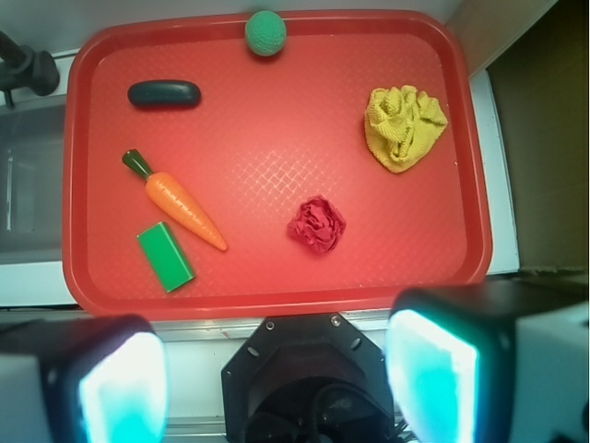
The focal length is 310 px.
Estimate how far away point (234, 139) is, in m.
0.30
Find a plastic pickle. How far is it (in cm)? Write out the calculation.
Pixel: (163, 94)
Opposite edges: (127, 94), (200, 94)
Apparent size = 200 - 127 = 73 px
Physical size ≈ 7.1 cm
Depth = focal length × physical size / apparent size = 310 × 7.1 / 73 = 30.2 cm
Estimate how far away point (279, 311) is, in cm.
27.8
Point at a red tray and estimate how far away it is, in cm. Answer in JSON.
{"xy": [277, 156], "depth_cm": 29.6}
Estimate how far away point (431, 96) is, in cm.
30.2
